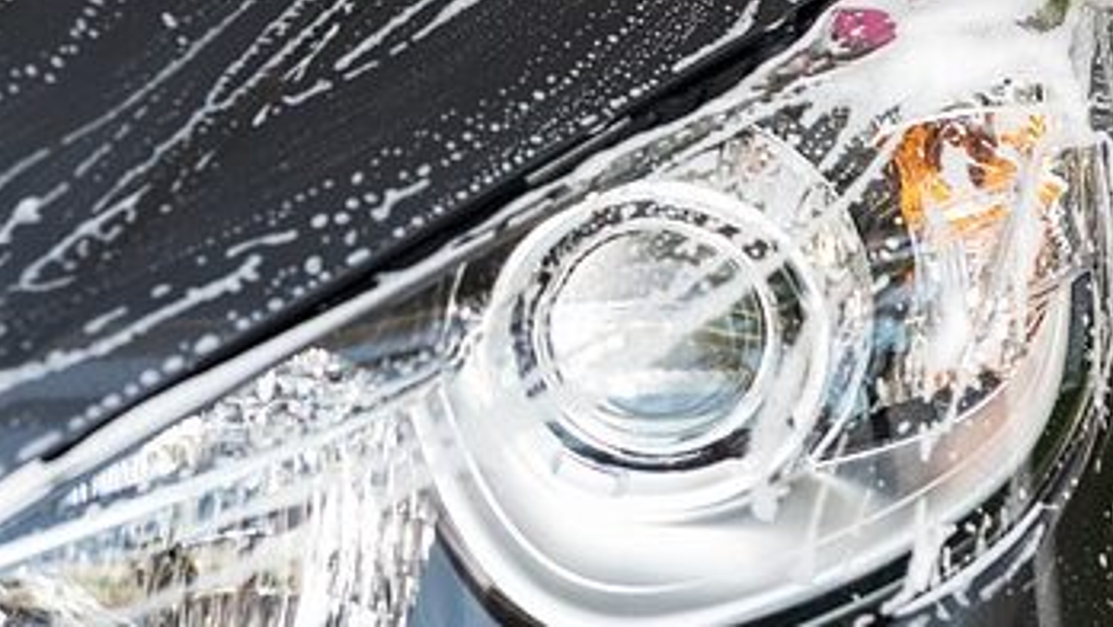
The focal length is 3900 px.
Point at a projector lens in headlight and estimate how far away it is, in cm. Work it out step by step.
Position in the image: (657, 340)
Edge pixels: (548, 388), (765, 289)
Span in the image = sqrt((765 - 548)^2 + (388 - 289)^2) = 239 px
Real span ≈ 7.3 cm
Distance from the camera = focal length * real span / span in the image = 3900 * 7.3 / 239 = 119.1 cm
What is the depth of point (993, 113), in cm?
123.6
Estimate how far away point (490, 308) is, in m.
1.182
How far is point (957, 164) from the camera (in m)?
1.228
